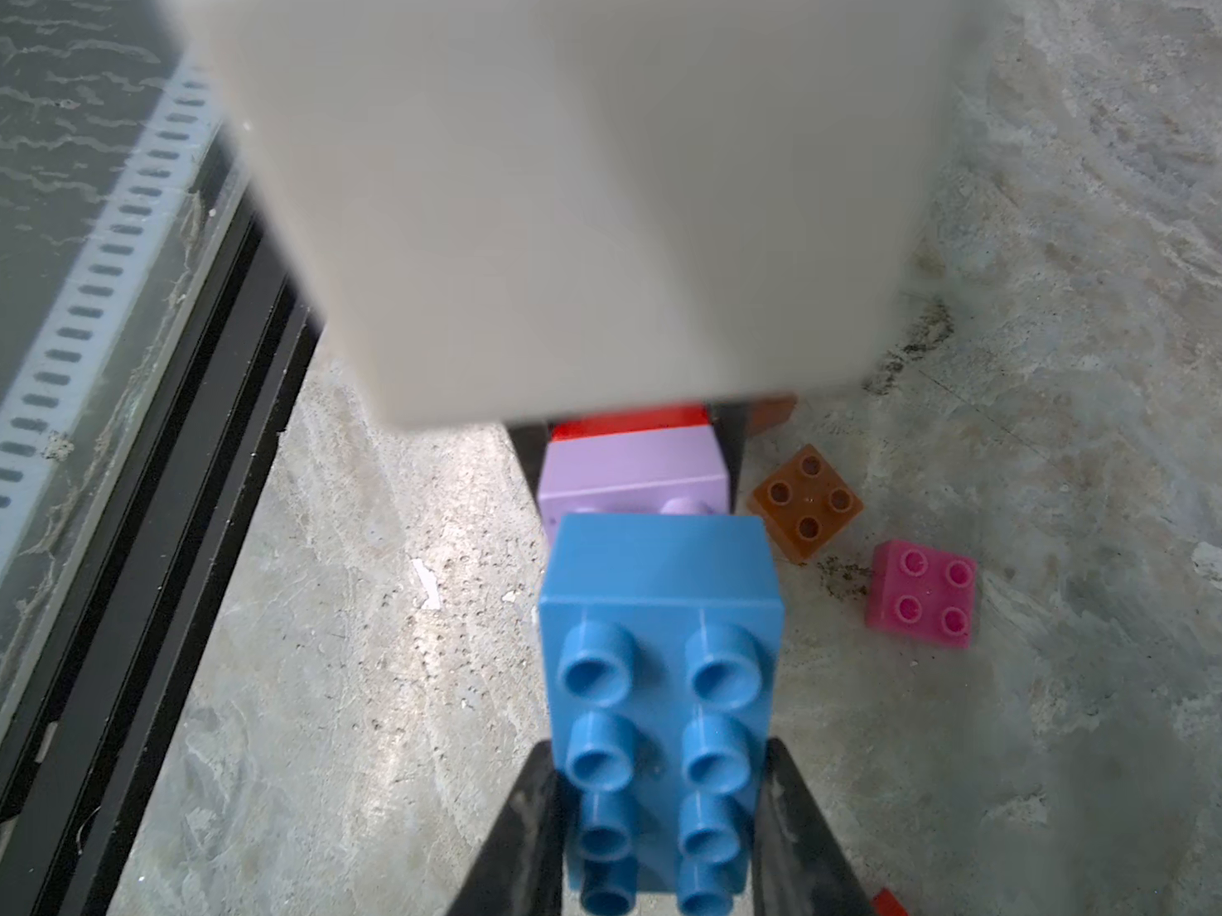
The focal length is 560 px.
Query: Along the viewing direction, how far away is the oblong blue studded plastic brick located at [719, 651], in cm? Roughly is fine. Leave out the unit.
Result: 7
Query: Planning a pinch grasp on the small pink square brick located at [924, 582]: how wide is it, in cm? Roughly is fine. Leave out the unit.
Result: 4
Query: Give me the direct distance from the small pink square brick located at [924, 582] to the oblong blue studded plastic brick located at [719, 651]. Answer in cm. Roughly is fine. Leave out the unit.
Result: 16
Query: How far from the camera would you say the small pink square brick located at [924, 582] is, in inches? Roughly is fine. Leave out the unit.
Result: 8
